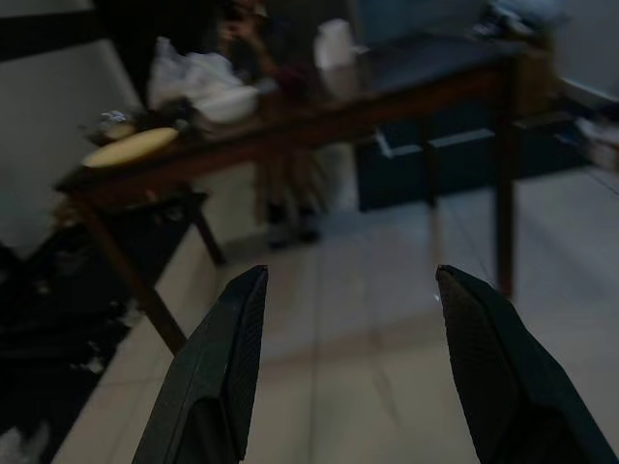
Prompt: Estimate depth: the spot at pixel (125, 163). Use centimetres.
Response: 81.9 cm.

Prompt: What is the distance between the camera and the spot at pixel (195, 349)? Use centimetres.
Response: 7.8 cm.

Prompt: Can you tell how far the spot at pixel (383, 383) is from the camera? Use centimetres.
Response: 93.4 cm.

Prompt: The spot at pixel (483, 293) vs the spot at pixel (385, 394): is the first one farther from the camera?
Response: No.

Prompt: Distance from the spot at pixel (385, 394) to the spot at pixel (243, 100)? Use centimetres.
Response: 74.1 cm.

Prompt: In this picture, how far from the camera is the spot at pixel (243, 100)? Use centimetres.
Response: 86.2 cm.

Prompt: Using depth, how far is the spot at pixel (125, 163) from the spot at pixel (383, 383)? Use centimetres.
Response: 76.1 cm.

